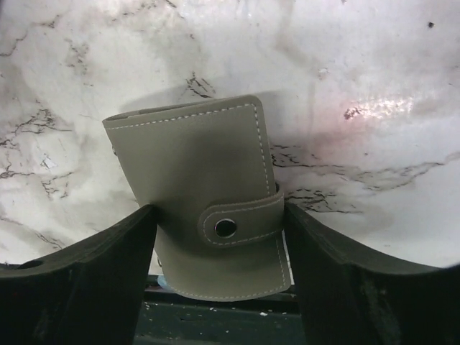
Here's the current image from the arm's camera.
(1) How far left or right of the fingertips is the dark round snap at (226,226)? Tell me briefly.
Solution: My estimate is 0.3 cm right.
